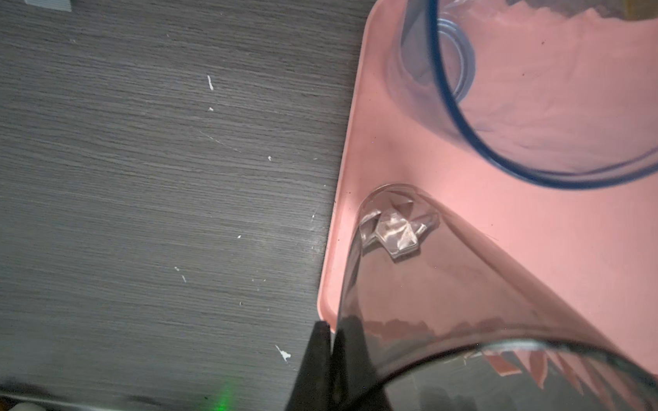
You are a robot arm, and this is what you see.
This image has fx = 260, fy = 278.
Point 67,298 and point 317,339: which one is nearer to the camera?
Point 317,339.
Next, the distance between point 96,398 and point 402,181. Give it in cm.
About 39.2 centimetres.
Depth to point 259,282, please. Give it in cm.
About 25.0 centimetres.
What depth does the camera see point 503,235 at in cm?
About 22.1 centimetres.
Along the viewing direction, how far away is point 402,181 in cm?
About 20.9 centimetres.
